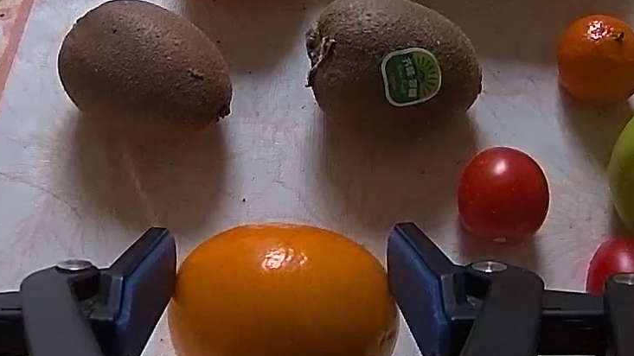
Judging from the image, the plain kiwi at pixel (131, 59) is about 6.0 centimeters long.
